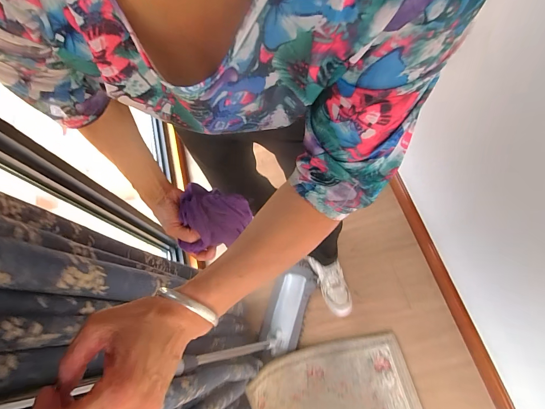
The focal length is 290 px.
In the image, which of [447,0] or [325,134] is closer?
[447,0]

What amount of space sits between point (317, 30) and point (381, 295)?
3.374 feet

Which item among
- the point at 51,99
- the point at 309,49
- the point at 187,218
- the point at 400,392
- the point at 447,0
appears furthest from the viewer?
the point at 400,392

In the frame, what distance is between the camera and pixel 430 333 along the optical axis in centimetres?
96.7

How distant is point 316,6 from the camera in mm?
188

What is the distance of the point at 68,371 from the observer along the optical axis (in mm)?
206

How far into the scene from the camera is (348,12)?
7.41 inches

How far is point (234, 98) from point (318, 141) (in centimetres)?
8.7

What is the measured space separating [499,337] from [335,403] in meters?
0.519

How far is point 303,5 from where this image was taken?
0.190m

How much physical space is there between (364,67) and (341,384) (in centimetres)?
101.0

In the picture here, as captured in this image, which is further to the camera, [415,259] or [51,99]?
[415,259]

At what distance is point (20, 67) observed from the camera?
0.929 feet

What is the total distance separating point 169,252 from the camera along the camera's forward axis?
1067 mm

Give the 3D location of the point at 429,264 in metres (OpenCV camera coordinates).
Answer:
(0.541, 0.214, 1.053)

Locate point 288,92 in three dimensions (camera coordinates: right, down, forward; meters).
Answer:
(0.013, -0.095, 0.262)

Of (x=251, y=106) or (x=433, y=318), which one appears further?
(x=433, y=318)

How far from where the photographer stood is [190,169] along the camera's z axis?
130.3 cm

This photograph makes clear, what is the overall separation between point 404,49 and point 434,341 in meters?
1.023

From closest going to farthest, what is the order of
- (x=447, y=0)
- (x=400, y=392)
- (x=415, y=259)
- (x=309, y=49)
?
1. (x=447, y=0)
2. (x=309, y=49)
3. (x=400, y=392)
4. (x=415, y=259)

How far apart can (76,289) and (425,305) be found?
103.9 centimetres

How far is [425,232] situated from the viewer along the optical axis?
105.5cm

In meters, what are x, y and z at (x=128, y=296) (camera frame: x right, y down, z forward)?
(-0.201, 0.129, 0.389)
